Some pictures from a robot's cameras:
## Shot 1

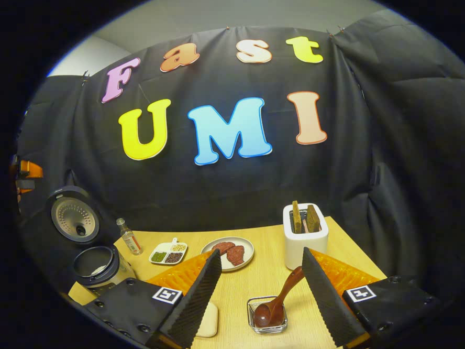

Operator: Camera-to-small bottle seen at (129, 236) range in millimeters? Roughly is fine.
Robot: 586 mm.
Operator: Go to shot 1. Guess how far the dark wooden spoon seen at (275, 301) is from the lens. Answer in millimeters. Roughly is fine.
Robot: The dark wooden spoon seen at (275, 301) sits about 219 mm away.
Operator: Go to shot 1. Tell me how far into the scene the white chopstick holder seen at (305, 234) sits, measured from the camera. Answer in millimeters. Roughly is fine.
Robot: That's 373 mm.
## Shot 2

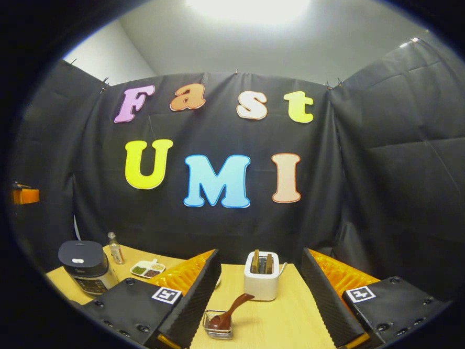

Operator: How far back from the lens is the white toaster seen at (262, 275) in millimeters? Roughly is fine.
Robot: Looks like 442 mm.
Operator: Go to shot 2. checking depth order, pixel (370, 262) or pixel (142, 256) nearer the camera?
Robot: Pixel (370, 262), I think.
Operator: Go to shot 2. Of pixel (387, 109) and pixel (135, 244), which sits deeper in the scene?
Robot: I think pixel (135, 244).
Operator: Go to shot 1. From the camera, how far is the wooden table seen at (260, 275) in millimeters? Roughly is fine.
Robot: Approximately 413 mm.
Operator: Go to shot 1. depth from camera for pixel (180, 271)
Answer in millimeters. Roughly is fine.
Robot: Depth: 98 mm.
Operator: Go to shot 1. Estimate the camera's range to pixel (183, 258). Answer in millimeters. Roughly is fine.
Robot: Approximately 565 mm.
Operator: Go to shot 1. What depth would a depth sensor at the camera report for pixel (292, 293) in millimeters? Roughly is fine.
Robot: Its depth is about 310 mm.
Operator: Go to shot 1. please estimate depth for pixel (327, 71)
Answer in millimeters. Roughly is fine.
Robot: About 652 mm from the camera.
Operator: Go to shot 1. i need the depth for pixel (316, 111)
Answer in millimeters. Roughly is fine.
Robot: It's 695 mm away.
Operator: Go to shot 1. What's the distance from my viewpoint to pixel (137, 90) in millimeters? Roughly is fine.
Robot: Its depth is about 705 mm.
